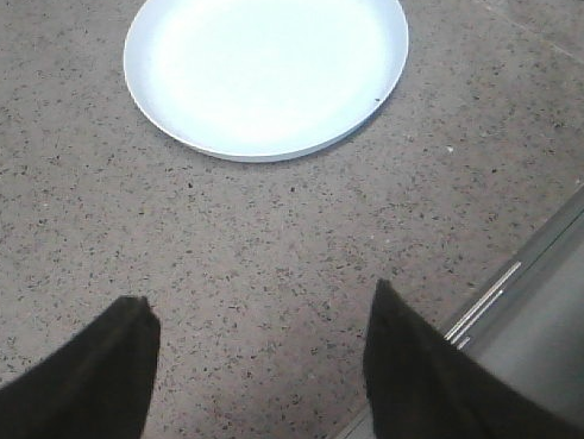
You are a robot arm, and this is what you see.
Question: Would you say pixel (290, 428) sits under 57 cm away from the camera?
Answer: Yes.

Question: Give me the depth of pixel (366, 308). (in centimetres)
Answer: 30.3 cm.

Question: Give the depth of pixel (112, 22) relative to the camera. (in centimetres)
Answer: 41.9 cm.

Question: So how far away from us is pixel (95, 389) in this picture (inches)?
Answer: 3.5 in.

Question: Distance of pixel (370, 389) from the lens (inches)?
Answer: 4.8 in.

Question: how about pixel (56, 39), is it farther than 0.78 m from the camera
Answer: No.

